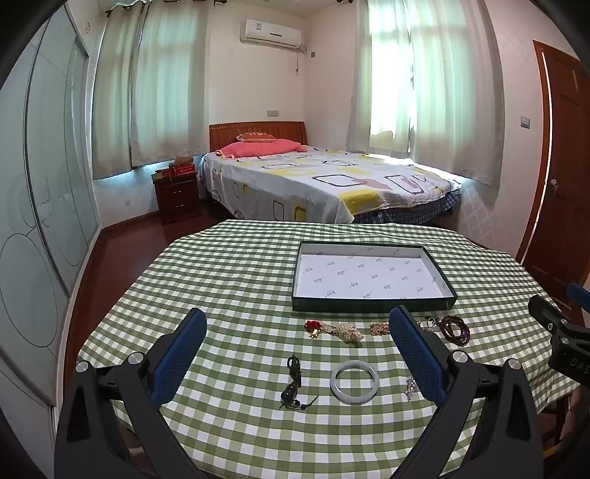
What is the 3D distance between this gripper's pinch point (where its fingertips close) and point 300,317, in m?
0.28

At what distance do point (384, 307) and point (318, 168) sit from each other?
1.10m

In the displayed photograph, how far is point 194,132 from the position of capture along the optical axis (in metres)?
2.07

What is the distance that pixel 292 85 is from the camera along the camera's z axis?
259.4cm

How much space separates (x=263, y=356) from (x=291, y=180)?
85.7cm

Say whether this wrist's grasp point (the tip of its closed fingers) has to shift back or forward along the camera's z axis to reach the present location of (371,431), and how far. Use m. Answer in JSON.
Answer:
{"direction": "forward", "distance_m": 0.070}

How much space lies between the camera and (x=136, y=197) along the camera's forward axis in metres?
2.01

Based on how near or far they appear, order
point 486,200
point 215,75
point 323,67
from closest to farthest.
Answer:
point 486,200, point 215,75, point 323,67

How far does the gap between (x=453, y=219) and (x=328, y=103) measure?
2009 millimetres

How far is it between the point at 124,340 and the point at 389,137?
2306 mm

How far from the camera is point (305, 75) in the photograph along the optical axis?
2.54 m

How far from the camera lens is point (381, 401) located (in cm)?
23.9

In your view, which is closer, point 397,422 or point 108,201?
point 397,422

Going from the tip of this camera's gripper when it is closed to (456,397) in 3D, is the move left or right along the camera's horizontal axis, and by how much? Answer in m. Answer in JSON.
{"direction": "right", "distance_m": 0.049}

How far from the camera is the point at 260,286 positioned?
46.5 cm

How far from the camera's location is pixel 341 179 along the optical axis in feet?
3.48

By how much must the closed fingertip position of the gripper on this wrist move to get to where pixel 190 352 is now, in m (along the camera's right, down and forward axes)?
(-0.051, 0.015, -0.041)

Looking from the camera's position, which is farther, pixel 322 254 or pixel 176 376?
pixel 322 254

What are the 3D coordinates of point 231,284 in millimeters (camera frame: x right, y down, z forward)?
(-145, 81, 470)

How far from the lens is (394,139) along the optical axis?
1.82 metres

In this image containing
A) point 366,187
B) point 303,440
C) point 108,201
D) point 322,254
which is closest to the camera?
point 303,440

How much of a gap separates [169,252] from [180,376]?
23.68 inches

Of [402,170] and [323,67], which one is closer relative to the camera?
[402,170]

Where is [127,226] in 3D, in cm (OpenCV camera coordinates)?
(-195.0, -23.3, 202.9)

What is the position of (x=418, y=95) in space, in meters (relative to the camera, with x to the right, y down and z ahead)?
(1.069, -1.347, 1.465)

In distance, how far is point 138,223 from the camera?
210.4 cm

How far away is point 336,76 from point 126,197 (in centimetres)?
284.0
